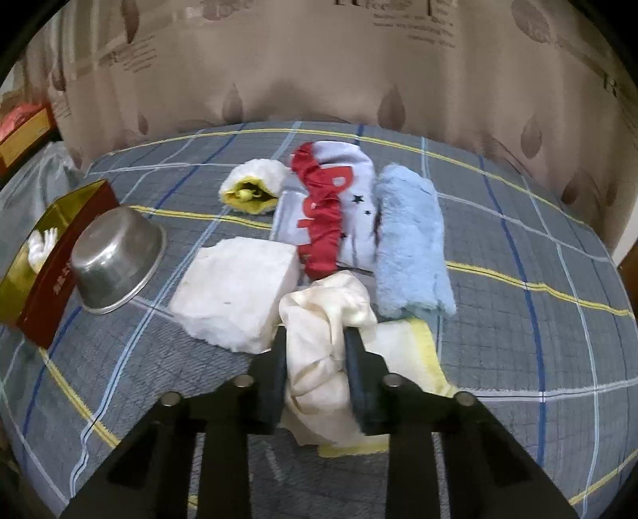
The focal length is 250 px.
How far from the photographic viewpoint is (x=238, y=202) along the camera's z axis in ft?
0.717

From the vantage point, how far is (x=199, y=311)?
0.132 meters

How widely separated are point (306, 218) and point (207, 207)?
0.436ft

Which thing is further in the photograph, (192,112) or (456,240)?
(192,112)

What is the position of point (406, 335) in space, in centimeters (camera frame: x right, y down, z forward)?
(4.9, 3.5, 12.7)

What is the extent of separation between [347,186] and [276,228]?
63 millimetres

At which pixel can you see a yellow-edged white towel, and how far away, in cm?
(407, 351), 11.9 cm

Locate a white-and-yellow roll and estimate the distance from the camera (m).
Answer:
(253, 186), 0.211 m

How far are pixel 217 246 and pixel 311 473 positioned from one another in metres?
0.157

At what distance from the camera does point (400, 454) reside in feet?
0.150

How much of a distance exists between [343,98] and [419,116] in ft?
0.415

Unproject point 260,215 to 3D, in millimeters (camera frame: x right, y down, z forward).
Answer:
(-56, -54, 231)

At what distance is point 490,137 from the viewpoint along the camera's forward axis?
0.298 metres

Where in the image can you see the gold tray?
(44, 276)

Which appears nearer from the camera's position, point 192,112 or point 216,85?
point 216,85

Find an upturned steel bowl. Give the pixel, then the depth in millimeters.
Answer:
[116, 260], 159 millimeters

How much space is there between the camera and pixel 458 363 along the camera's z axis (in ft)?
0.451

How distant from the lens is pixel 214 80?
32.4 centimetres

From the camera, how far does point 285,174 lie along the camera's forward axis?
0.225m

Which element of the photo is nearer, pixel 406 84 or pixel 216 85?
pixel 406 84

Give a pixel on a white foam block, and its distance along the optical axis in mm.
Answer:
[235, 288], 141 mm

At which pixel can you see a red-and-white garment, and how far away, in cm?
[331,204], 17.0 cm

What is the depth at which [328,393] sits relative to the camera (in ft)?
0.287
